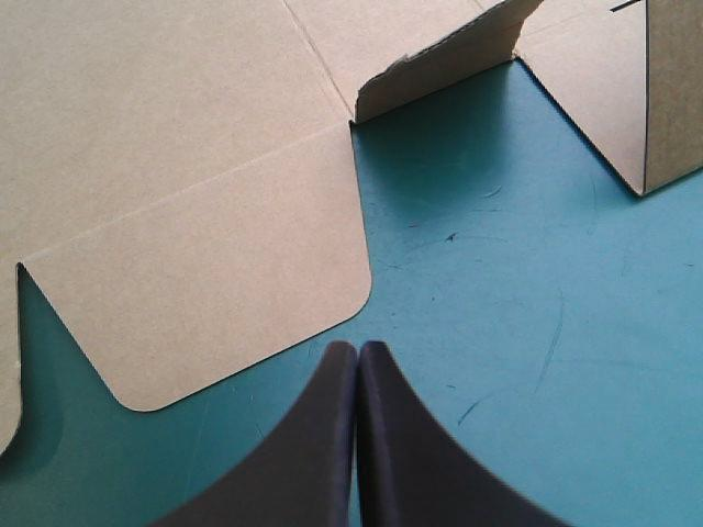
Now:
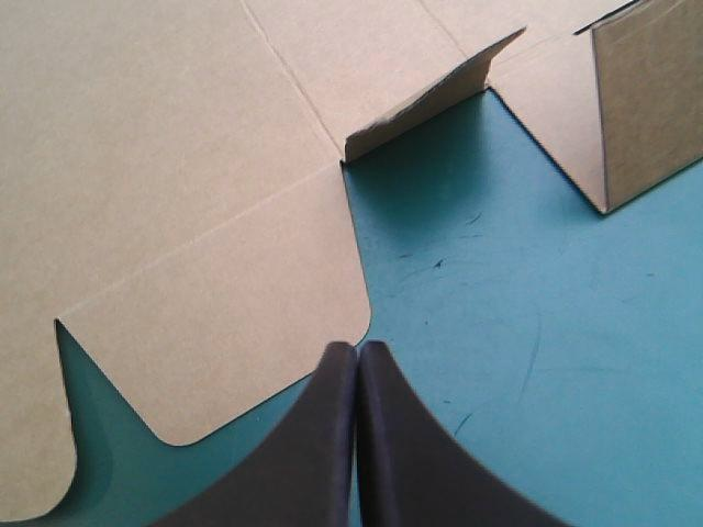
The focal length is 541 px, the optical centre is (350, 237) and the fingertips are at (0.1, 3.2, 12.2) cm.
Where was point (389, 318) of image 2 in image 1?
[391, 291]
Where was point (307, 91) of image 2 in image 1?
[318, 48]
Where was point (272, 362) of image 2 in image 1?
[256, 328]
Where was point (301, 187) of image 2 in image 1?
[304, 145]
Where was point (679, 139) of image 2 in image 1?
out of view
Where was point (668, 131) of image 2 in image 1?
out of view
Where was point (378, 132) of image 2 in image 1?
[394, 88]
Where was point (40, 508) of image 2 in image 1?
out of view
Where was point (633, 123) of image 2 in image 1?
[681, 91]
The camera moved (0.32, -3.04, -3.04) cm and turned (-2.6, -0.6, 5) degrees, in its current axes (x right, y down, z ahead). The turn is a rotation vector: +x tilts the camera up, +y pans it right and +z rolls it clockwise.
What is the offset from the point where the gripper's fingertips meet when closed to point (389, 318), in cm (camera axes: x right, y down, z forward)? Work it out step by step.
In image 1: (391, 291)
Lens distortion: small
Corrected for the turn = (391, 291) rotated by (2.6, 0.6, -5) degrees = (400, 262)
Disparity in y = 262 - 318 = -56 px
Pixels from centre = 262 - 237 = 25 px
Depth = (focal length * move down - pixels from centre * move ahead) / disparity = (541 * (-3.04) - 25 * (-3.04)) / (-56) = (-1644.64 - (-76)) / (-56) = -1568.64 / (-56) = 28.0 cm
Right of the camera = (x - centre x) * depth / focal length = (389 - 350) * 28.0 / 541 = 2.0 cm
Down from the camera = (y - centre y) * depth / focal length = (318 - 237) * 28.0 / 541 = 4.2 cm
Offset = (right, down, depth) - fingertips = (2.0, 4.2, 28.0) - (0.1, 3.2, 12.2) = (1.9, 1.0, 15.8) cm
Between the fingers? no
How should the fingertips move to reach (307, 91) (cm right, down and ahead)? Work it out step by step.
In image 1: (318, 48)
Lens distortion: small
Corrected for the turn = (318, 48) rotated by (2.6, 0.6, -5) degrees = (305, 24)
Disparity in y = 24 - 91 = -67 px
Pixels from centre = 24 - 237 = -213 px
Depth = (focal length * move down - pixels from centre * move ahead) / disparity = (541 * (-3.04) - (-213) * (-3.04)) / (-67) = (-1644.64 - 647.52) / (-67) = -2292.16 / (-67) = 34.2 cm
Right of the camera = (x - centre x) * depth / focal length = (307 - 350) * 34.2 / 541 = -2.7 cm
Down from the camera = (y - centre y) * depth / focal length = (91 - 237) * 34.2 / 541 = -9.2 cm
Offset = (right, down, depth) - fingertips = (-2.7, -9.2, 34.2) - (0.1, 3.2, 12.2) = (-2.8, -12.4, 22.0) cm
Between the fingers? no
